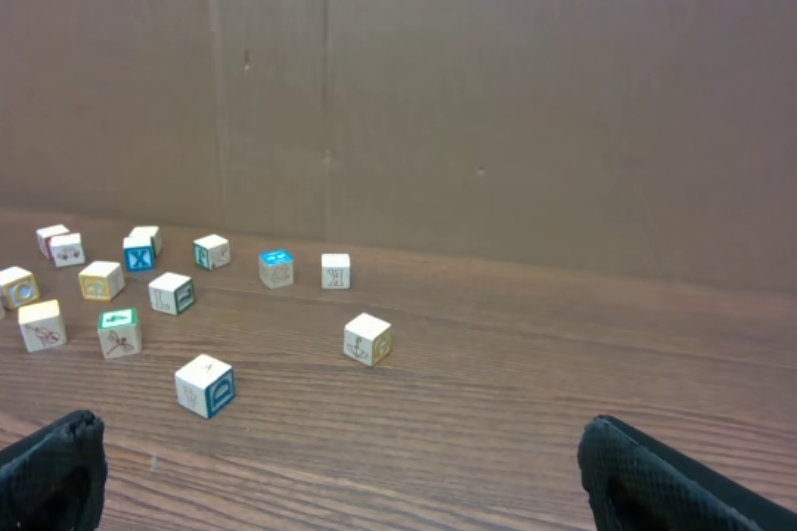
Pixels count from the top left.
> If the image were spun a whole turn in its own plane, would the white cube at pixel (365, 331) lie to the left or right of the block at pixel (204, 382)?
Right.
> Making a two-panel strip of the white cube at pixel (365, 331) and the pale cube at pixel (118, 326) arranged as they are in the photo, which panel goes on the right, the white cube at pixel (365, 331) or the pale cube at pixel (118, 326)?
The white cube.
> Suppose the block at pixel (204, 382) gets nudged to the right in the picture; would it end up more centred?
Yes.
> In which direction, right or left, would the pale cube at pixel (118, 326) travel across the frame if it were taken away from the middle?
Left.
